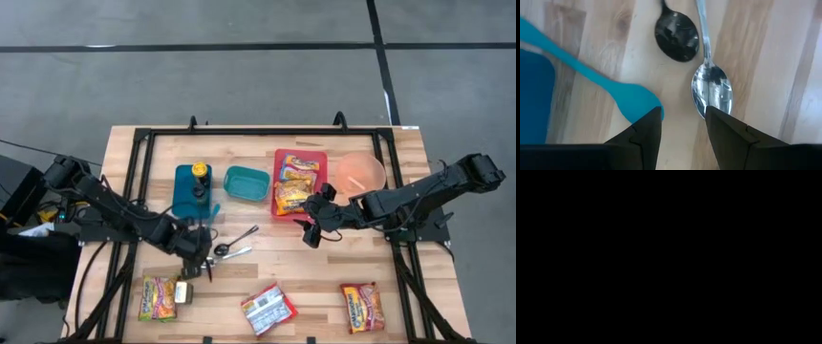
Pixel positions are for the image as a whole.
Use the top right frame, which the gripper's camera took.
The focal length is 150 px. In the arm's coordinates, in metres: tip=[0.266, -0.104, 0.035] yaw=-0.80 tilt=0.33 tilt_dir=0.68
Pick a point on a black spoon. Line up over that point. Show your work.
Black spoon: at (676, 32)
Where the gripper would land: (680, 104)
Gap right in the picture ≈ -0.006 m
Gap up in the picture ≈ 0.064 m
Picture right, in the arm's axes = (cos(yaw), sin(yaw)) = (cos(-0.80), sin(-0.80)) = (0.697, -0.717)
Picture up, in the arm's axes = (-sin(yaw), cos(yaw)) = (0.717, 0.697)
Move = gap right · picture right + gap up · picture up = -0.006 · (0.697, -0.717) + 0.064 · (0.717, 0.697) = (0.042, 0.049) m
Target = tip + move = (0.266, -0.104) + (0.042, 0.049) = (0.308, -0.055) m
Length of the move = √(0.042² + 0.049²) = 0.065 m
Lined up before the move (within 0.02 m)? 0.065 ≥ 0.02, so no
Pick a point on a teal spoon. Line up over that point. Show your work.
Teal spoon: at (596, 76)
Where the gripper would land: (680, 104)
Gap right in the picture ≈ -0.082 m
Gap up in the picture ≈ 0.028 m
Picture right, in the arm's axes = (cos(yaw), sin(yaw)) = (cos(-0.80), sin(-0.80)) = (0.697, -0.717)
Picture up, in the arm's axes = (-sin(yaw), cos(yaw)) = (0.717, 0.697)
Move = gap right · picture right + gap up · picture up = -0.082 · (0.697, -0.717) + 0.028 · (0.717, 0.697) = (-0.037, 0.078) m
Target = tip + move = (0.266, -0.104) + (-0.037, 0.078) = (0.229, -0.026) m
Length of the move = √((-0.037)² + 0.078²) = 0.086 m
Lined up before the move (within 0.02 m)? 0.086 ≥ 0.02, so no
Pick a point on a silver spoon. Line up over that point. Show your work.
Silver spoon: at (711, 85)
Where the gripper would land: (680, 104)
Gap right in the picture ≈ 0.026 m
Gap up in the picture ≈ 0.019 m
Picture right, in the arm's axes = (cos(yaw), sin(yaw)) = (cos(-0.80), sin(-0.80)) = (0.697, -0.717)
Picture up, in the arm's axes = (-sin(yaw), cos(yaw)) = (0.717, 0.697)
Move = gap right · picture right + gap up · picture up = 0.026 · (0.697, -0.717) + 0.019 · (0.717, 0.697) = (0.032, -0.005) m
Target = tip + move = (0.266, -0.104) + (0.032, -0.005) = (0.298, -0.109) m
Length of the move = √(0.032² + (-0.005)²) = 0.032 m
Lined up before the move (within 0.02 m)? 0.032 ≥ 0.02, so no
